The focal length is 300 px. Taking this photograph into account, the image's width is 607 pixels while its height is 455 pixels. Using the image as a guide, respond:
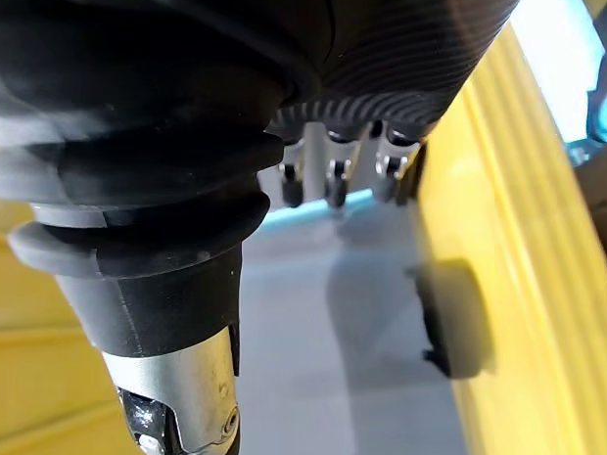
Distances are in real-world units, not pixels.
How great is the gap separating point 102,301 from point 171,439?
0.050 metres

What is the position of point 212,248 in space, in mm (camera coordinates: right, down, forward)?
(-20, 5, 64)

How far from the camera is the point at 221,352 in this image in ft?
0.277

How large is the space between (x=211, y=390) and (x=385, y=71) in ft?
0.332

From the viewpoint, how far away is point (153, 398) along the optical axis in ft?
0.261

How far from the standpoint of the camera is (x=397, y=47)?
70 mm

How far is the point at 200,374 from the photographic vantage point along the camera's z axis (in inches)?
3.20

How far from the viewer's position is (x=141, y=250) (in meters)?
0.057

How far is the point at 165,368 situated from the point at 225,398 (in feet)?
0.084

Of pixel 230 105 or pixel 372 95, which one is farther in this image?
pixel 372 95

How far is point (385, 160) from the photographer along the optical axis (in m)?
0.156

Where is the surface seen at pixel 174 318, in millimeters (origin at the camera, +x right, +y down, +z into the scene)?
(-31, 22, 71)

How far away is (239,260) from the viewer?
0.265 feet

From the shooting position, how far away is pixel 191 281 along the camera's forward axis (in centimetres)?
6.7

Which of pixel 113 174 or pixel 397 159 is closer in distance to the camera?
pixel 113 174

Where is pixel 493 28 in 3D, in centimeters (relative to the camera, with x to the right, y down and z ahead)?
(4.5, -4.7, 7.2)

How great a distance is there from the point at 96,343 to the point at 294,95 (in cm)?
7.8

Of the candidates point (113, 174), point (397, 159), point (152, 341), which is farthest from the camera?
point (397, 159)

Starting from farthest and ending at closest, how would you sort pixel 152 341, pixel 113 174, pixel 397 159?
pixel 397 159 → pixel 152 341 → pixel 113 174

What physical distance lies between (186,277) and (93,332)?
2.9cm

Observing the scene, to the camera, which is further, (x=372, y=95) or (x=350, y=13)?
(x=372, y=95)

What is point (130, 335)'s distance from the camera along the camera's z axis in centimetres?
7.0

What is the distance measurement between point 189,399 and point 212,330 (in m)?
0.024
